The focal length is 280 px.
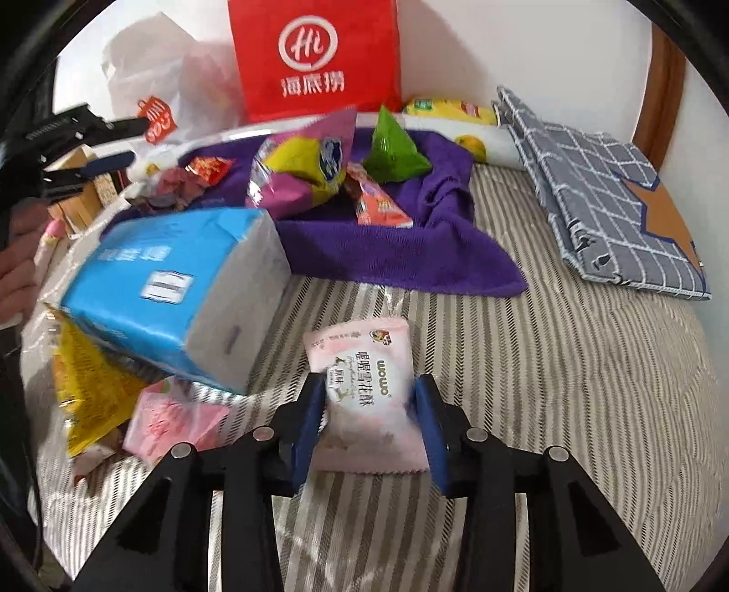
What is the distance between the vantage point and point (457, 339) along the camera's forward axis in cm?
14.5

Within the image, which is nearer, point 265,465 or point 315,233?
point 265,465

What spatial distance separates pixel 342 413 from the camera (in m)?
0.104

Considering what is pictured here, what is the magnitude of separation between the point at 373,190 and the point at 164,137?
0.424 m

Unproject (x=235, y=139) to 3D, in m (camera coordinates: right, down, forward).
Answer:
(-0.180, -0.230, 0.294)

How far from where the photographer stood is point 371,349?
4.69 inches

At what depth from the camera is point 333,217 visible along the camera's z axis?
0.201 metres

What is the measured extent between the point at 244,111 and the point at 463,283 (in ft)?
1.499

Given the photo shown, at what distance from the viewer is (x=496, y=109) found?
0.318 m

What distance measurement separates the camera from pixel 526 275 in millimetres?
172

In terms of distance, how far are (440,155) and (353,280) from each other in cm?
16.1

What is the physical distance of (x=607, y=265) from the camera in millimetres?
149

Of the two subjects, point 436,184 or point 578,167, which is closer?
point 436,184

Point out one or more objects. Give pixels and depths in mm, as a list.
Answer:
- pale pink snack packet [365,392]: 107 mm
- purple cloth [387,255]: 154 mm
- blue tissue pack [173,296]: 93 mm
- striped bedcover [570,387]: 121 mm

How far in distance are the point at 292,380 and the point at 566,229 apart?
0.224 meters

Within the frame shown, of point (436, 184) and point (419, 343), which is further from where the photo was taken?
point (436, 184)

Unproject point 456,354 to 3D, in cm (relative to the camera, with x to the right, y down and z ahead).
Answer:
(4.5, 2.3, 13.9)

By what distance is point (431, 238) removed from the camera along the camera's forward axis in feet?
0.465
